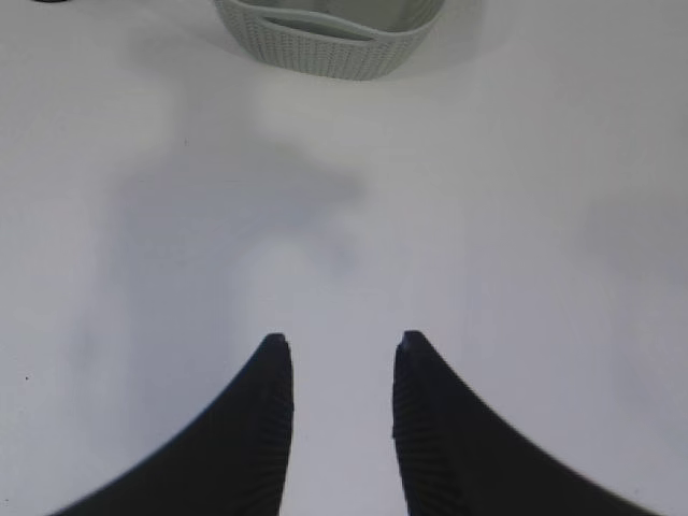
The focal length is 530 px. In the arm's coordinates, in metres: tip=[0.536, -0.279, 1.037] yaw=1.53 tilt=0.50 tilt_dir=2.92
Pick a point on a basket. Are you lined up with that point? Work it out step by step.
Basket: pixel (357, 40)
Going straight down, the gripper lands at: (300, 299)
Error right in the image ≈ 0.033 m
Error up in the image ≈ 0.160 m
Image right, in the arm's axes = (cos(yaw), sin(yaw)) = (cos(1.53), sin(1.53)) = (0.041, 0.999)
Image up, in the arm's axes = (-sin(yaw), cos(yaw)) = (-0.999, 0.041)
Move = error right * image right + error up * image up = 0.033 * (0.041, 0.999) + 0.160 * (-0.999, 0.041) = (-0.158, 0.040) m
Target = tip + move = (0.536, -0.279) + (-0.158, 0.040) = (0.378, -0.239) m
Distance to move = sqrt((-0.158)^2 + 0.040^2) = 0.163 m
Lined up (within 0.02 m)? 0.163 >= 0.02, so no
